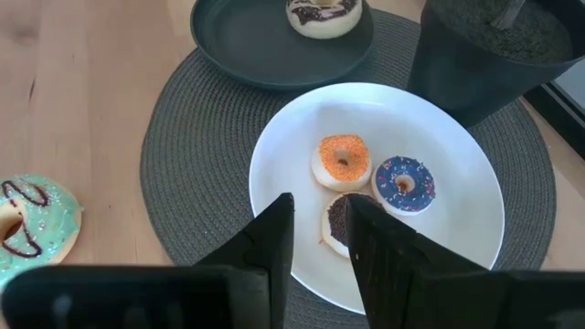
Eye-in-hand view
sensor-to-spot at pixel [253, 103] distance (mm) = 292
measured depth of the spot at pixel [332, 130] (mm) = 277
dist the spot at pixel [171, 132] to the spot at pixel [253, 103] (mm) = 82
measured depth of the spot at pixel [83, 128] (mm) = 270
distance from the spot at pixel [83, 128] to the spot at pixel [423, 78] (mm) = 316
true distance the spot at pixel [413, 256] to the spot at pixel [55, 79] (mm) = 368
the spot at pixel [171, 132] z distance from camera (mm) = 271
camera range to the spot at pixel [413, 256] (mm) = 64
